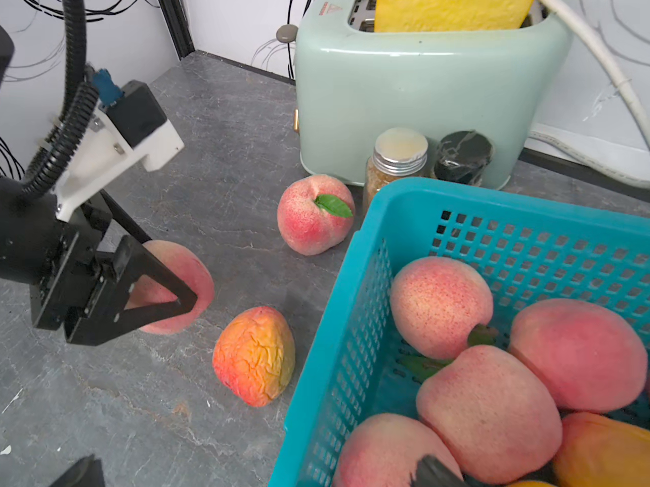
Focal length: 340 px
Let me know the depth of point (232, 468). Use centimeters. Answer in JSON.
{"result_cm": 26.8}
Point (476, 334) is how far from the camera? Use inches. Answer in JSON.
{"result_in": 10.8}
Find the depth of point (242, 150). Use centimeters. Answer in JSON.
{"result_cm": 48.2}
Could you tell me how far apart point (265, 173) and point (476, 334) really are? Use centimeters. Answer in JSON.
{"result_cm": 30.2}
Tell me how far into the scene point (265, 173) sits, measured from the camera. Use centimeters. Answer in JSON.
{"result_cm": 45.4}
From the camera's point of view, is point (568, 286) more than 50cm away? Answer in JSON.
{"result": false}
